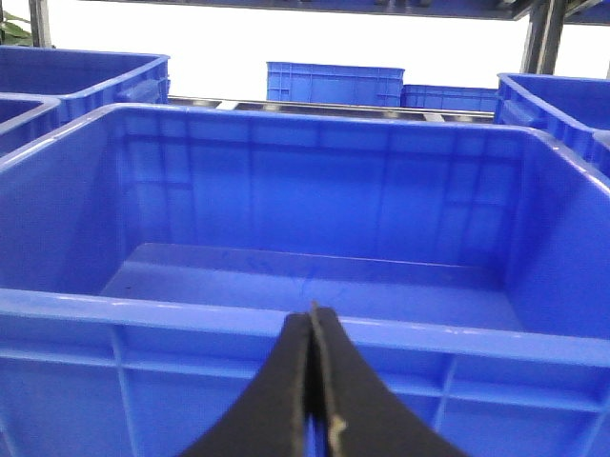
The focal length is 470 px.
**What lateral correction lines the TCP up with the empty blue box @ [315, 275]? In centimeters, please. Digits only. Use signs: + is left.**
-0.8

**Would the hand remain short of the empty blue box @ [315, 275] following a 57 cm forward move along its axis? Reply YES or NO.**
NO.

